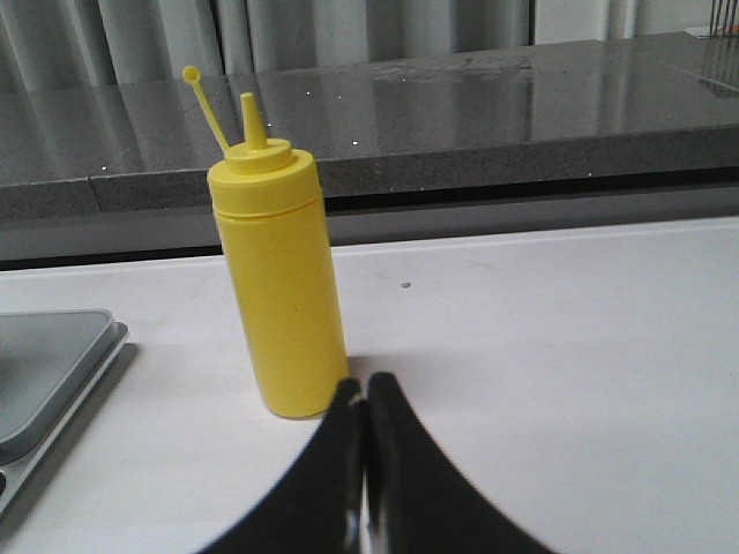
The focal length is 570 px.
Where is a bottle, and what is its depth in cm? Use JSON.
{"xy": [266, 189], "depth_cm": 29.8}
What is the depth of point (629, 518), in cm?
28.6
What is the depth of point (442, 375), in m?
0.398
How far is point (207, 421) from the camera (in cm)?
37.9
